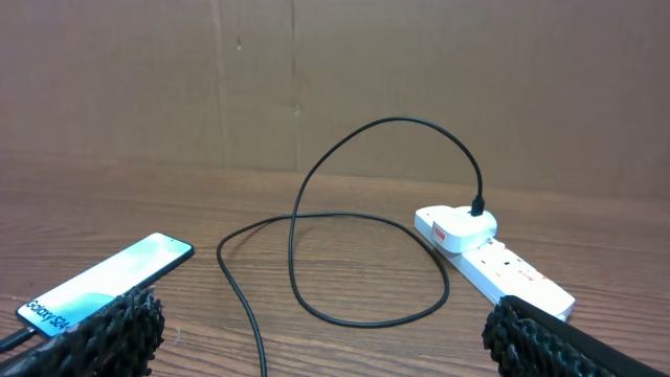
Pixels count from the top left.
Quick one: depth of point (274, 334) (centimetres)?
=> 31.1 cm
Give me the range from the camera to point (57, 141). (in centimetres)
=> 72.5 cm
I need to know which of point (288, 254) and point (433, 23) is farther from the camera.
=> point (433, 23)
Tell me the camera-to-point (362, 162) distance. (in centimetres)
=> 62.8 cm
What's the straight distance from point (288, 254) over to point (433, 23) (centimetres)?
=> 41.0 cm
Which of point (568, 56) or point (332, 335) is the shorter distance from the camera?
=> point (332, 335)
